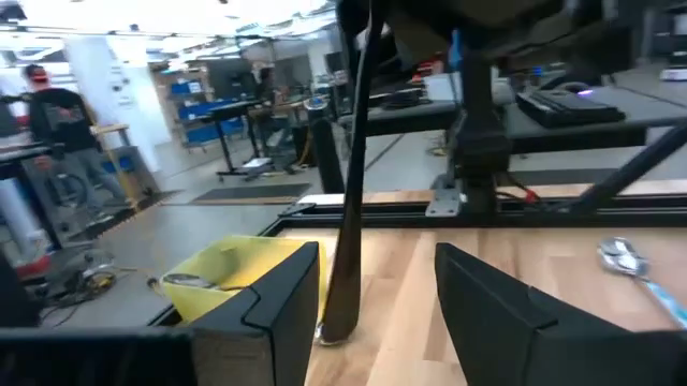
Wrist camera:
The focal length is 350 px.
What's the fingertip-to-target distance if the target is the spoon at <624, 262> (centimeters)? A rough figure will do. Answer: 42 cm.
